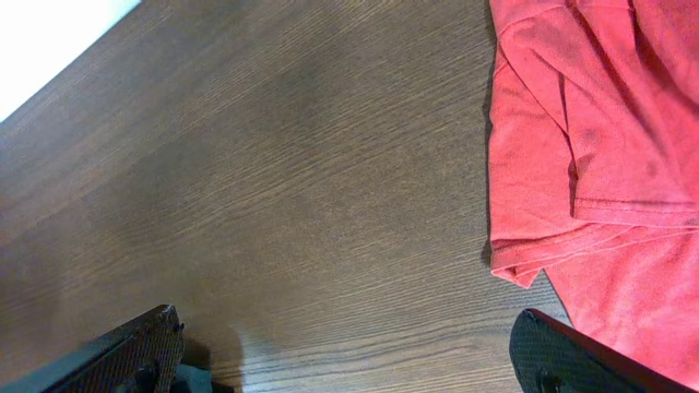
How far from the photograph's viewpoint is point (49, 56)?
407 mm

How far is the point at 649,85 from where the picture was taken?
0.721 ft

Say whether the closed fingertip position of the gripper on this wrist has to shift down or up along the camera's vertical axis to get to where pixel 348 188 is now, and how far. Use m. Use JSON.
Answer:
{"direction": "up", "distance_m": 0.041}

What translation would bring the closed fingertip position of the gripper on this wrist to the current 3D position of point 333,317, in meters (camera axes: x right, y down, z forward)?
(-0.011, 0.075, 0.224)

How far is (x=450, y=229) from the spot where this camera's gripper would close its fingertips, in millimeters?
199

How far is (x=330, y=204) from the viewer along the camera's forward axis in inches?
12.28

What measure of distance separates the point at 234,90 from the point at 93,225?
10.30 inches

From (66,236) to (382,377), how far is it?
1.417ft

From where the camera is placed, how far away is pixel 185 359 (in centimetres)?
39.1

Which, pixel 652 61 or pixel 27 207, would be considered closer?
pixel 652 61

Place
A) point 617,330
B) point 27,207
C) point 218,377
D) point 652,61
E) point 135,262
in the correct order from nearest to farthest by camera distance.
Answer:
1. point 652,61
2. point 617,330
3. point 218,377
4. point 135,262
5. point 27,207

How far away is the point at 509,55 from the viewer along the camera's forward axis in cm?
24.5

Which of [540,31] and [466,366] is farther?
[466,366]

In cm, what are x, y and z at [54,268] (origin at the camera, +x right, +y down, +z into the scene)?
(-38.8, 9.7, 46.6)

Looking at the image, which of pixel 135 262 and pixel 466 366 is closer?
pixel 466 366

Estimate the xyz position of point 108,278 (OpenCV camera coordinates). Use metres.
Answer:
(-0.290, 0.102, 0.428)

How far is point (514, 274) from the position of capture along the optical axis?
256 mm

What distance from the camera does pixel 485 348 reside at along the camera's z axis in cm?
27.3

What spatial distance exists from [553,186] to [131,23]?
0.44 m

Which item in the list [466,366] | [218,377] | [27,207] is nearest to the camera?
[466,366]

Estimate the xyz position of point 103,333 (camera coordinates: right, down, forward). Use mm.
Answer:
(-305, 173, 440)

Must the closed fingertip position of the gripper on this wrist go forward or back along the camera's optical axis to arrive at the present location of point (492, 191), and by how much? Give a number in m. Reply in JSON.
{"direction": "forward", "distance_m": 0.164}

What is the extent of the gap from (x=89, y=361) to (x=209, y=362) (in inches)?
14.32

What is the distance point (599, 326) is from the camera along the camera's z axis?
9.57 inches

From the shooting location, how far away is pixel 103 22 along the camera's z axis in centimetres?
38.8

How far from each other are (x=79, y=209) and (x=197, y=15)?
0.930ft

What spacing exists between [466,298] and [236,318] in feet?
0.74
